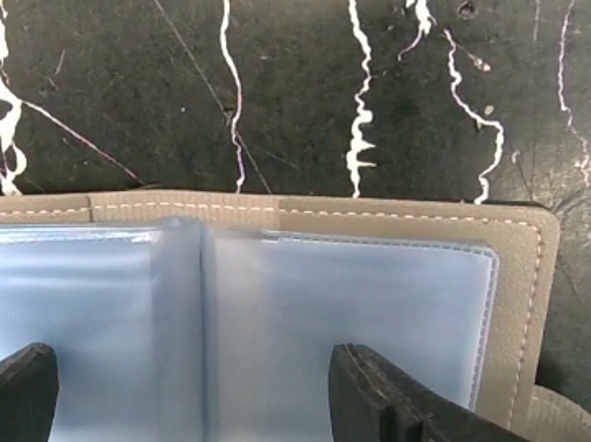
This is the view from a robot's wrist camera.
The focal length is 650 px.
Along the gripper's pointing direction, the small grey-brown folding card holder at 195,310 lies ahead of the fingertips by 0.4 inches.
